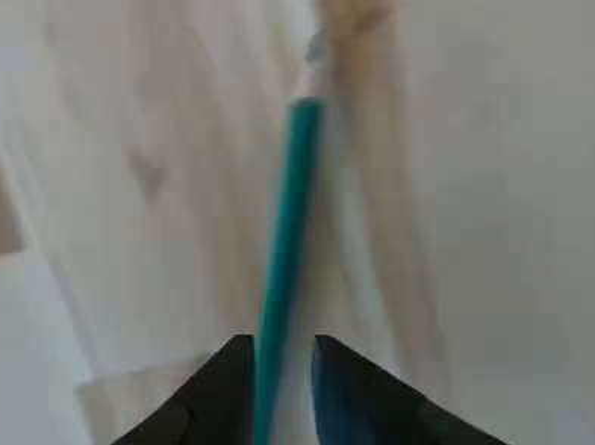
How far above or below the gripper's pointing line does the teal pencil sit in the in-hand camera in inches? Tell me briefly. Looks like 2.2 in up.
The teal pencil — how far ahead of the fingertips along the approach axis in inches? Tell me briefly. Close to 1.1 in.
